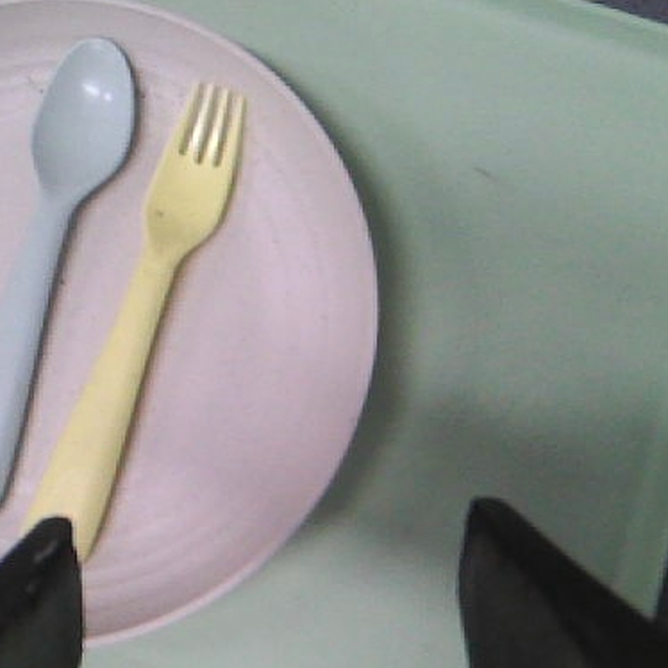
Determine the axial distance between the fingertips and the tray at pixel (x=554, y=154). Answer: About 199 mm.
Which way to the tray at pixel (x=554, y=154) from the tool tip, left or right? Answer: Right.
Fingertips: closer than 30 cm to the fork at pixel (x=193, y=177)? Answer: Yes.
